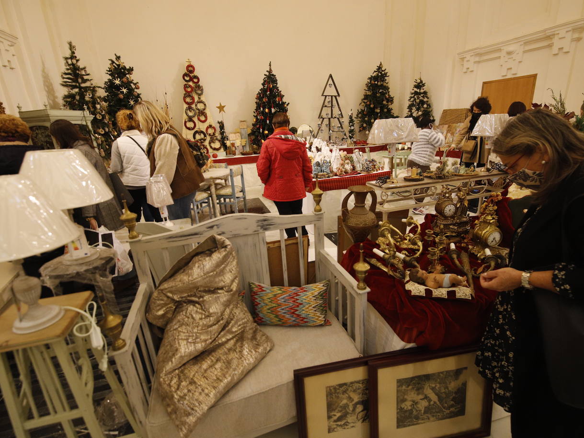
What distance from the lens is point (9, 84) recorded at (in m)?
4.50

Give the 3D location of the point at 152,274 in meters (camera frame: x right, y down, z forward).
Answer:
(-0.78, 0.31, 1.74)

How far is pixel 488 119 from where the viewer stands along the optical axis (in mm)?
2953

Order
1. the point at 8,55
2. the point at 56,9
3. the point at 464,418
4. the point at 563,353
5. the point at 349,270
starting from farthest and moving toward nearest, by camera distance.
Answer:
the point at 56,9
the point at 8,55
the point at 349,270
the point at 464,418
the point at 563,353

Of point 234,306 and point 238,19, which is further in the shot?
point 238,19

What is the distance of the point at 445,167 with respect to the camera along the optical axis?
3250 millimetres

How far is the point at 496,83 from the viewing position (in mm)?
5959

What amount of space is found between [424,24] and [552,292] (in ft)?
28.7

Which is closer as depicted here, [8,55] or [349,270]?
[349,270]

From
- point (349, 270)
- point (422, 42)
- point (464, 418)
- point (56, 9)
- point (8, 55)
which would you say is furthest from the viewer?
point (422, 42)

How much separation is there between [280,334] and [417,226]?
3.75 ft

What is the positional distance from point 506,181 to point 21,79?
687 cm

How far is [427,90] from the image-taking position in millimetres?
7746

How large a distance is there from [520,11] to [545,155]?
21.2 ft

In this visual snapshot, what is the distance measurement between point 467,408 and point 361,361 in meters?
0.63

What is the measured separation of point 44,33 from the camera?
565cm

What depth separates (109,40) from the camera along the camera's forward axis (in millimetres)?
6398

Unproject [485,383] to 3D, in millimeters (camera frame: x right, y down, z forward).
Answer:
(979, 830, 1471)

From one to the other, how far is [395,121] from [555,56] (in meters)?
4.27

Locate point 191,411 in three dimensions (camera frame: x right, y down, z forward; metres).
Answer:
(-0.41, 0.79, 1.26)

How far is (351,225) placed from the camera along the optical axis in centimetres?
222

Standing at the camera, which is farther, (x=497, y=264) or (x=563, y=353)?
(x=497, y=264)

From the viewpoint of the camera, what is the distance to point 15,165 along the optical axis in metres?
2.09
